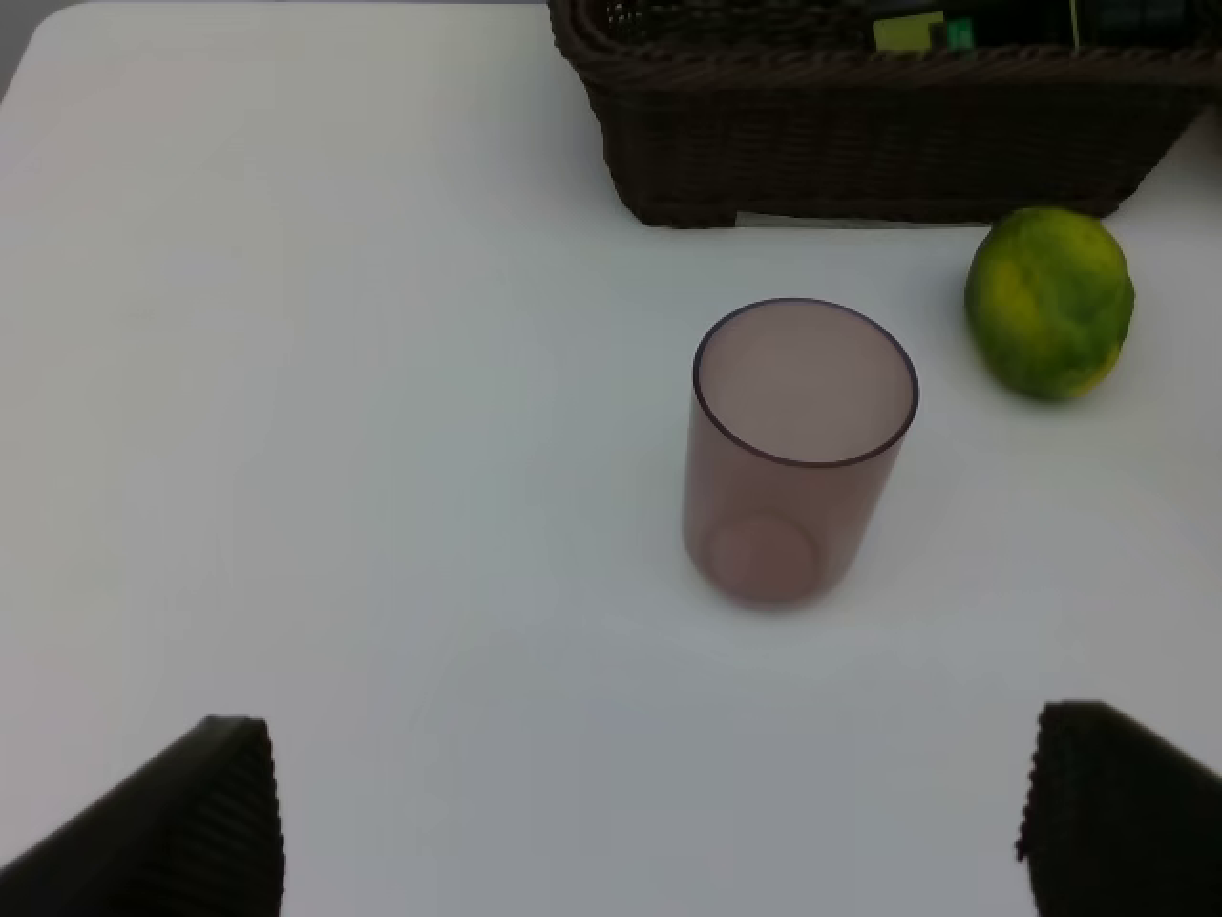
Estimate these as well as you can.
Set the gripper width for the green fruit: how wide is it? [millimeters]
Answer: 64 mm
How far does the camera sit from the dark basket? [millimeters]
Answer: 487 mm
